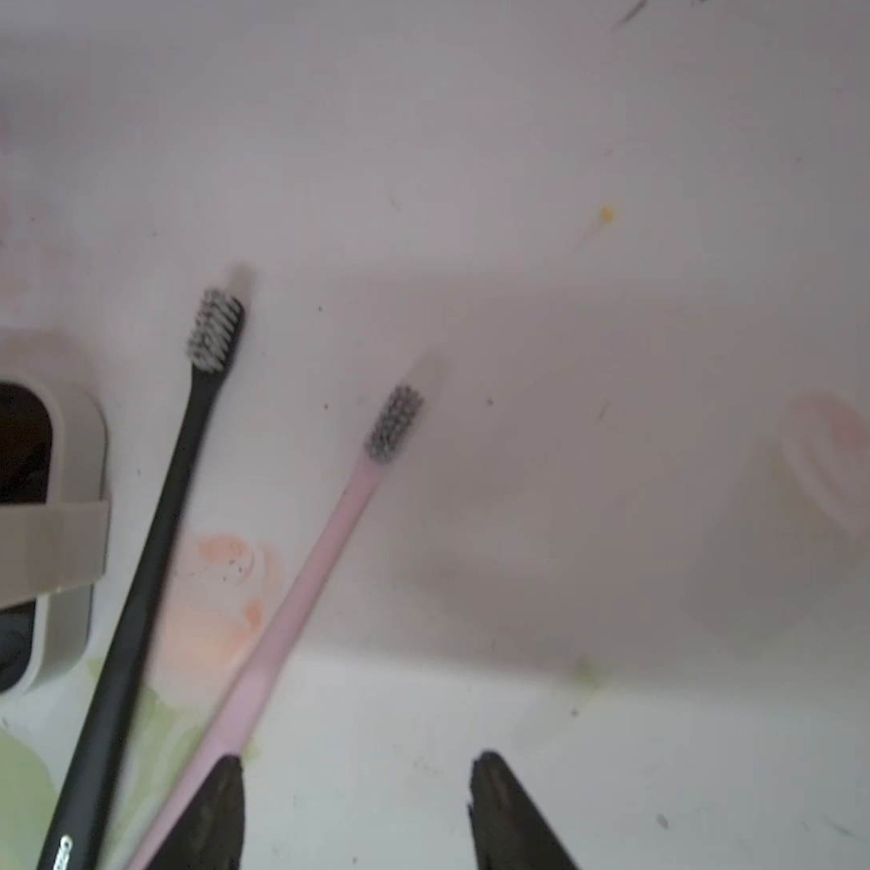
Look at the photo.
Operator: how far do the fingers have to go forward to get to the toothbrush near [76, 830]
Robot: 0.029 m.
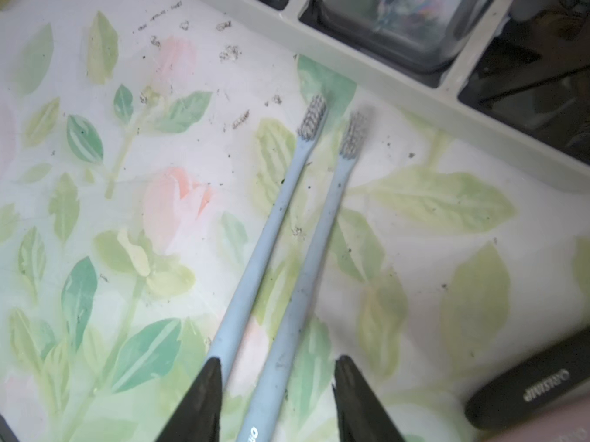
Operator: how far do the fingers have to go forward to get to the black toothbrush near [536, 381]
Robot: 0.011 m.
